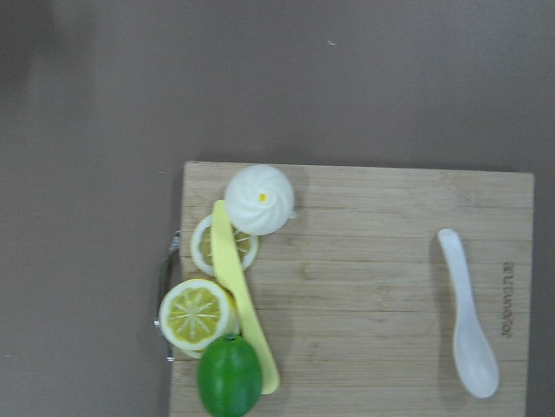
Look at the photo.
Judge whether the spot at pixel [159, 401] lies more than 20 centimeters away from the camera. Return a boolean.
true
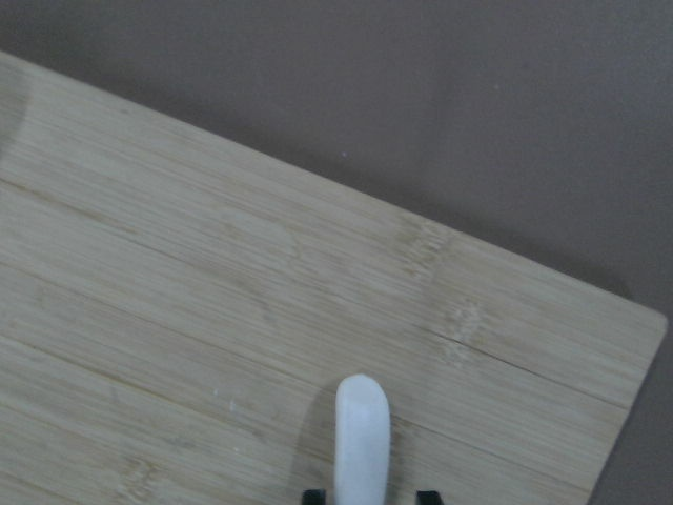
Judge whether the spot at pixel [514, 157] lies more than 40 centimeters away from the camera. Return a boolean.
false
